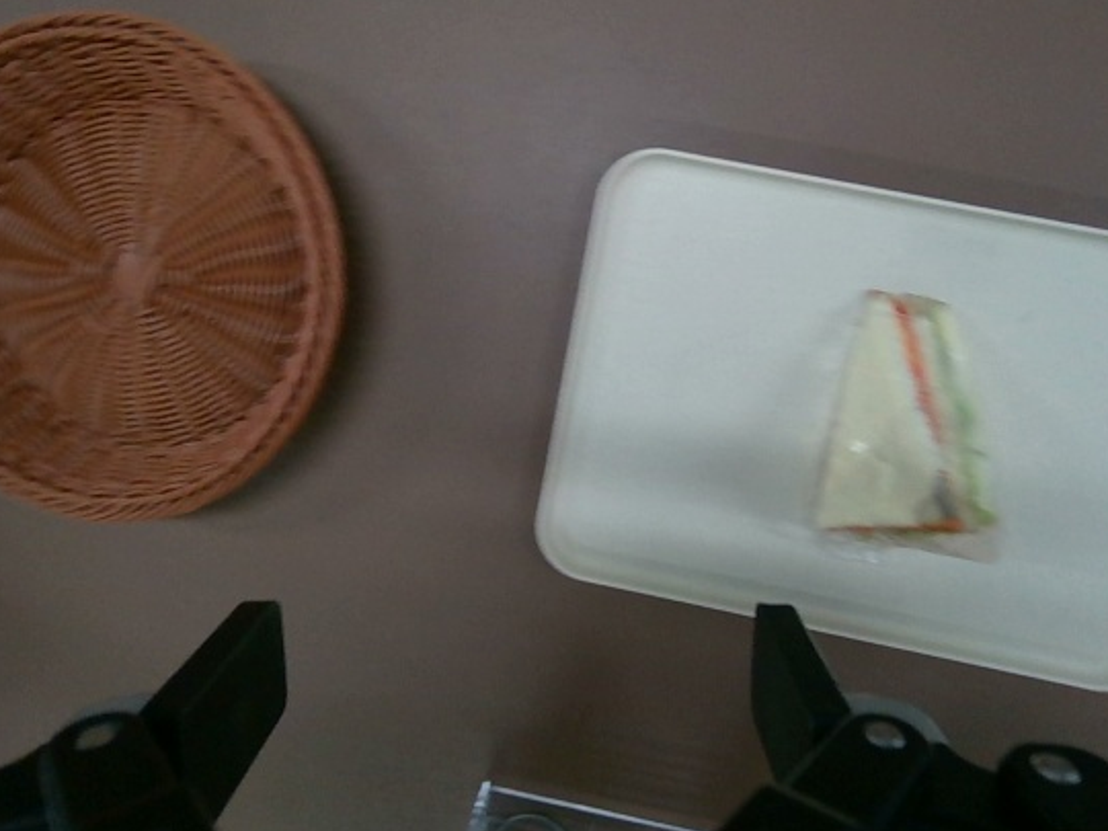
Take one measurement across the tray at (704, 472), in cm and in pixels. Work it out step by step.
True span ≈ 26.4 cm
Edge pixels: (855, 636), (935, 200)
Apparent span = √((935 - 855)² + (636 - 200)²) = 443 px
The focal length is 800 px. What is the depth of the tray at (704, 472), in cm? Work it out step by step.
Depth = focal length · true span / apparent span = 800 · 26.4 / 443 = 47.7 cm
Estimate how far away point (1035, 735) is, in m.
0.48
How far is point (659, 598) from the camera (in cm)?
49.7
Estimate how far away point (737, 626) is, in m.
0.49
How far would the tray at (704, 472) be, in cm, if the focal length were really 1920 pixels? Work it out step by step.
Depth = focal length · true span / apparent span = 1920 · 26.4 / 443 = 114.4 cm
